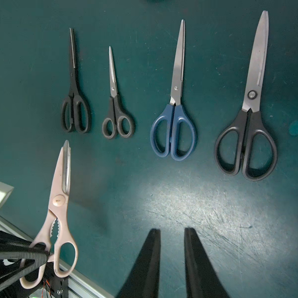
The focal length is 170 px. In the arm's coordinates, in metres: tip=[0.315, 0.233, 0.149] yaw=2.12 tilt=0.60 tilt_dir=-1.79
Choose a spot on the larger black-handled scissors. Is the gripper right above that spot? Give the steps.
Larger black-handled scissors: pixel (248, 123)
Going straight down, the gripper lands at: (166, 242)
Offset right in the picture ≈ 0.039 m
Offset up in the picture ≈ 0.070 m
Picture right, in the arm's axes = (cos(yaw), sin(yaw)) = (cos(2.12), sin(2.12)) = (-0.522, 0.853)
Picture up, in the arm's axes = (-sin(yaw), cos(yaw)) = (-0.853, -0.522)
Move = offset right · picture right + offset up · picture up = 0.039 · (-0.522, 0.853) + 0.070 · (-0.853, -0.522) = (-0.080, -0.003) m
Goal = tip + move = (0.315, 0.233) + (-0.080, -0.003) = (0.235, 0.230) m
Distance to move = √((-0.080)² + (-0.003)²) = 0.080 m
Lined up (within 0.02 m)? 0.080 ≥ 0.02, so no
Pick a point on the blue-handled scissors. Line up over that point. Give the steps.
Blue-handled scissors: pixel (174, 116)
Going straight down, the gripper lands at: (166, 242)
Offset right in the picture ≈ -0.050 m (measured in the arm's xy plane; from this camera angle, the point appears right of the landing spot)
Offset up in the picture ≈ 0.081 m
Picture right, in the arm's axes = (cos(yaw), sin(yaw)) = (cos(2.12), sin(2.12)) = (-0.522, 0.853)
Picture up, in the arm's axes = (-sin(yaw), cos(yaw)) = (-0.853, -0.522)
Move = offset right · picture right + offset up · picture up = -0.050 · (-0.522, 0.853) + 0.081 · (-0.853, -0.522) = (-0.043, -0.085) m
Goal = tip + move = (0.315, 0.233) + (-0.043, -0.085) = (0.272, 0.148) m
Distance to move = √((-0.043)² + (-0.085)²) = 0.095 m
Lined up before moving (within 0.02 m)? 0.095 ≥ 0.02, so no
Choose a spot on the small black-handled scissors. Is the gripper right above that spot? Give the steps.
Small black-handled scissors: pixel (116, 111)
Going straight down, the gripper lands at: (166, 242)
Offset right in the picture ≈ -0.151 m
Offset up in the picture ≈ 0.092 m
Picture right, in the arm's axes = (cos(yaw), sin(yaw)) = (cos(2.12), sin(2.12)) = (-0.522, 0.853)
Picture up, in the arm's axes = (-sin(yaw), cos(yaw)) = (-0.853, -0.522)
Move = offset right · picture right + offset up · picture up = -0.151 · (-0.522, 0.853) + 0.092 · (-0.853, -0.522) = (0.000, -0.177) m
Goal = tip + move = (0.315, 0.233) + (0.000, -0.177) = (0.315, 0.056) m
Distance to move = √(0.000² + (-0.177)²) = 0.177 m
Lined up (within 0.02 m)? 0.177 ≥ 0.02, so no
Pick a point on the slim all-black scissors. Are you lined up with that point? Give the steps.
Slim all-black scissors: pixel (75, 103)
Going straight down, the gripper lands at: (166, 242)
Offset right in the picture ≈ -0.248 m
Offset up in the picture ≈ 0.111 m
Picture right, in the arm's axes = (cos(yaw), sin(yaw)) = (cos(2.12), sin(2.12)) = (-0.522, 0.853)
Picture up, in the arm's axes = (-sin(yaw), cos(yaw)) = (-0.853, -0.522)
Move = offset right · picture right + offset up · picture up = -0.248 · (-0.522, 0.853) + 0.111 · (-0.853, -0.522) = (0.035, -0.269) m
Goal = tip + move = (0.315, 0.233) + (0.035, -0.269) = (0.350, -0.036) m
Distance to move = √(0.035² + (-0.269)²) = 0.271 m
Lined up (within 0.02 m)? 0.271 ≥ 0.02, so no
